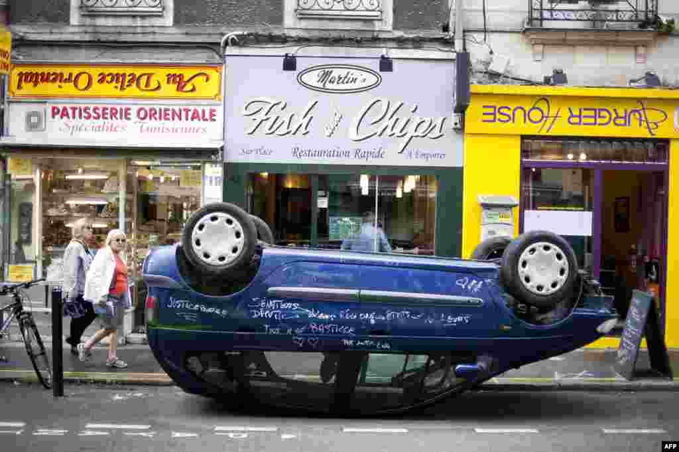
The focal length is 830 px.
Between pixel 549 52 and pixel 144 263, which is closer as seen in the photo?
pixel 144 263

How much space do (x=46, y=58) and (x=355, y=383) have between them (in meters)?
7.88

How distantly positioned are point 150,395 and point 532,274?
4.38 m

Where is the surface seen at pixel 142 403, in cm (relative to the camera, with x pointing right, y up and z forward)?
(-208, -187, 873)

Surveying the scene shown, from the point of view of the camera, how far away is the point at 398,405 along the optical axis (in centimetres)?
802

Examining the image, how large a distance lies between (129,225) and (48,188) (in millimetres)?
1382

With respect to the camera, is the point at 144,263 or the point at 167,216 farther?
the point at 167,216

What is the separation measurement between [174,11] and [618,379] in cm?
835

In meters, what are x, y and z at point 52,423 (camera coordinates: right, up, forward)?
(-2.68, -1.84, 7.71)

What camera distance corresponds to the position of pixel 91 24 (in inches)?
504

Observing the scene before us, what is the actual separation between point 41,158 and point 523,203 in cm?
750

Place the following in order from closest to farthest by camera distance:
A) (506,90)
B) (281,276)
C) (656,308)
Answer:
(281,276), (656,308), (506,90)

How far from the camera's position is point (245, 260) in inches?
293

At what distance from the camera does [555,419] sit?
8.26 metres

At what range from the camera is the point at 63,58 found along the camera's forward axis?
1271 centimetres

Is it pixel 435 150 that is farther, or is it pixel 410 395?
pixel 435 150

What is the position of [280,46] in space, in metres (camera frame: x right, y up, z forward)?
(-0.90, 2.77, 12.74)

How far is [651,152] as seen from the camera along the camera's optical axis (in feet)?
42.3

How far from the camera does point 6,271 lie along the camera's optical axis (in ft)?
41.8

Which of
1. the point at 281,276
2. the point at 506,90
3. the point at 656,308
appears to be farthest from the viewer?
the point at 506,90

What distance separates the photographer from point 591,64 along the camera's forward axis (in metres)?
12.8

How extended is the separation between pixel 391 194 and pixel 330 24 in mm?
2813

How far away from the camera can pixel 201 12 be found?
12812 mm
